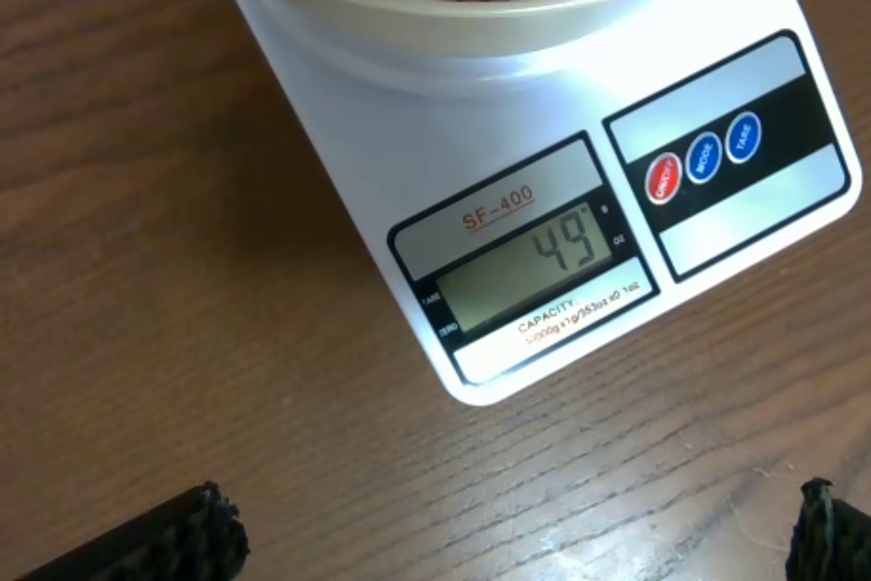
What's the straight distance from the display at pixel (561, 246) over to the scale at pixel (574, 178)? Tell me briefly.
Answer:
About 0.8 in.
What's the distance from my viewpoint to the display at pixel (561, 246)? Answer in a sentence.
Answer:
The camera is 7.4 in from the display at pixel (561, 246).
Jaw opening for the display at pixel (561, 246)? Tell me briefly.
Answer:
roughly 0.7 in
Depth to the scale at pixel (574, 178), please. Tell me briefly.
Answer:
Depth: 7.3 in.
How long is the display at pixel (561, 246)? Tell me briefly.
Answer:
Somewhere around 2.0 in.
